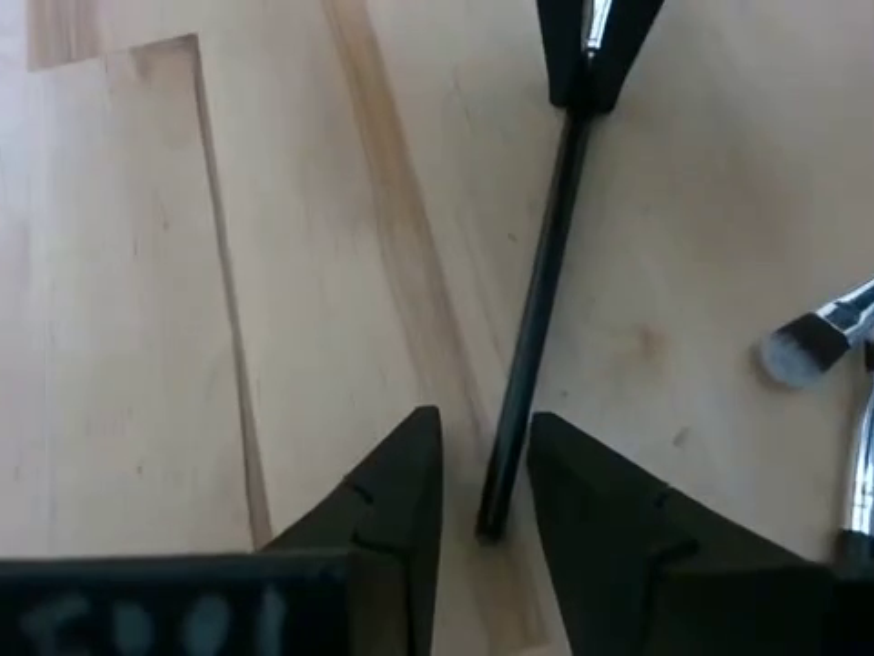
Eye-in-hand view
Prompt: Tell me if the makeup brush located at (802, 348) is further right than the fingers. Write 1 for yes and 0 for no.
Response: 1

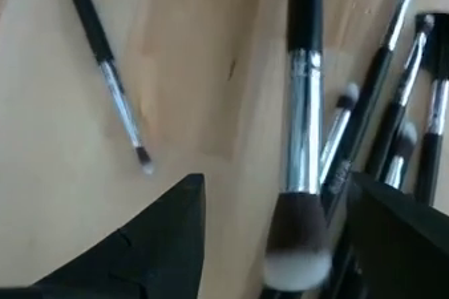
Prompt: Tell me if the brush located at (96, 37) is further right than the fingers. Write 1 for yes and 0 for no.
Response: 0

